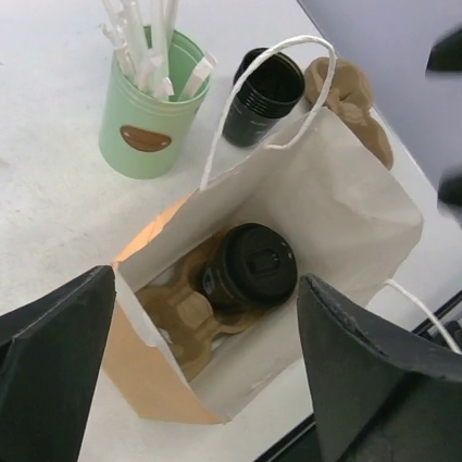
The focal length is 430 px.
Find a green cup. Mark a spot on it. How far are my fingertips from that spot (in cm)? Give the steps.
Where the fingertips would meet: pixel (204, 279), depth ≈ 14.9 cm
Green cup: pixel (145, 129), depth ≈ 46.4 cm
Forward = object depth - fingertip depth = 46.4 - 14.9 = 31.5 cm
Right of the fingertips ≈ -7.5 cm
Down from the fingertips ≈ -12.6 cm
Total distance = √(forward² + right² + down²) = √(31.5² + (-7.5)² + (-12.6)²) = 34.7 cm
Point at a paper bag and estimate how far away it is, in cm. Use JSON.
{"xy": [311, 184], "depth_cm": 37.4}
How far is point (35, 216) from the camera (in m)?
0.492
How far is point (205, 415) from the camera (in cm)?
23.6
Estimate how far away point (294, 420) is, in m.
0.503
